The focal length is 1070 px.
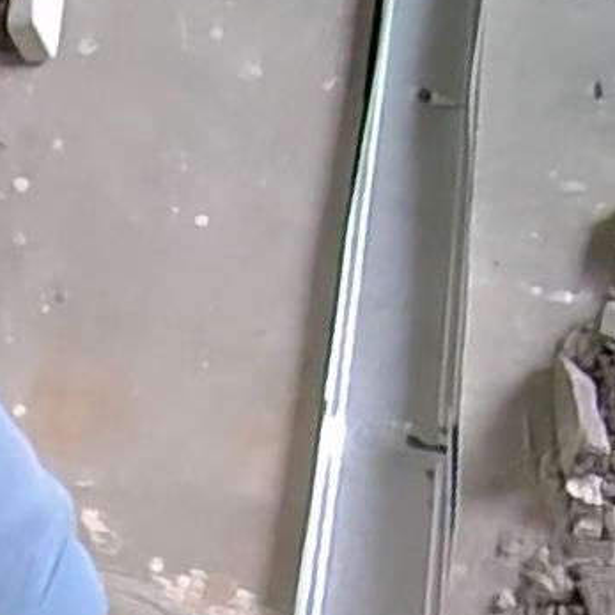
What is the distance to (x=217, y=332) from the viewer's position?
648mm

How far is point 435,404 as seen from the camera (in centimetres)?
63.3

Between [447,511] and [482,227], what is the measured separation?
0.627 feet

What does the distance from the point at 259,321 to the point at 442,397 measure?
118 millimetres

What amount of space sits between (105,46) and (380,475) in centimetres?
36.3

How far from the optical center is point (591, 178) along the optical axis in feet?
2.34

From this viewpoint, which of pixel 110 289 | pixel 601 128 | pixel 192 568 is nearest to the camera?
pixel 192 568

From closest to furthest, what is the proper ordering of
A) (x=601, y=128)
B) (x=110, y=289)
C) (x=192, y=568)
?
(x=192, y=568)
(x=110, y=289)
(x=601, y=128)

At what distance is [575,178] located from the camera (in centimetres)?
71.5

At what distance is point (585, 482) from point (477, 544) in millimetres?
68

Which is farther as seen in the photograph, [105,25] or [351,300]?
[105,25]

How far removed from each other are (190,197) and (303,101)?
0.11 metres

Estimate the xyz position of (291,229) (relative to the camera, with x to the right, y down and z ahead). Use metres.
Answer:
(-0.010, -0.050, 0.689)

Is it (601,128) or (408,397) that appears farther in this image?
(601,128)

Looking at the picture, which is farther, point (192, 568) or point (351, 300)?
point (351, 300)

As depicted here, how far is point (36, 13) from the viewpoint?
745 mm

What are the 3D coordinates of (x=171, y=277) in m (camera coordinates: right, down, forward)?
(-0.086, -0.019, 0.670)

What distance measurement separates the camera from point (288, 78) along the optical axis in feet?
2.44

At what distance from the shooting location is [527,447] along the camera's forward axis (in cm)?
61.6

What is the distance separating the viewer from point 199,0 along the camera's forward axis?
76.9 centimetres

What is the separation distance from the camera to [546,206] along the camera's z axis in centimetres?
70.3

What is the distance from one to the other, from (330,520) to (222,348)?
0.12 metres

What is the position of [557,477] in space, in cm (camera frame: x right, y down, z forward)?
(13.9, 9.5, 60.6)
